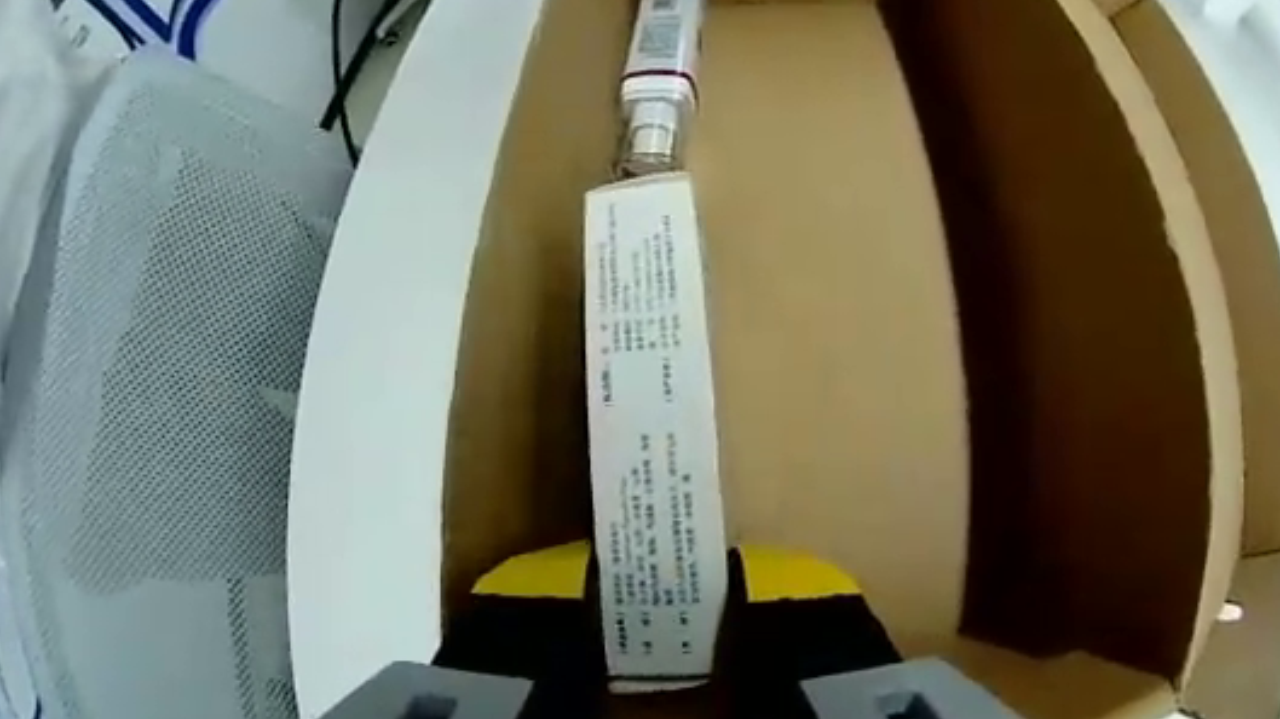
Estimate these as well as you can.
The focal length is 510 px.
the long white carton - width: 2.6 centimeters
Euclidean the small bottle near (x=656, y=66)–the long white carton near (x=656, y=429): 14.4 centimeters
depth reading for the small bottle: 18.1 centimeters
